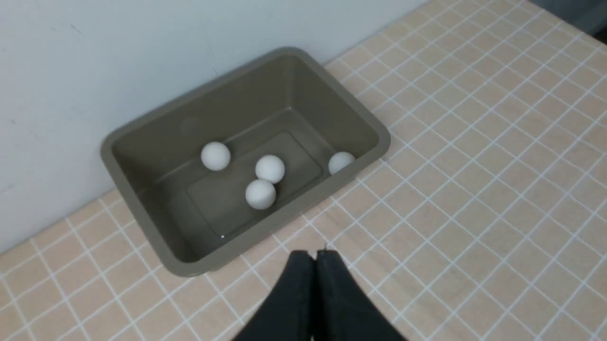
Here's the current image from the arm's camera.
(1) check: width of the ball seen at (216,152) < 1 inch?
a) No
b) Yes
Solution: a) No
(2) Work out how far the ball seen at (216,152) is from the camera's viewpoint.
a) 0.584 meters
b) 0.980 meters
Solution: a) 0.584 meters
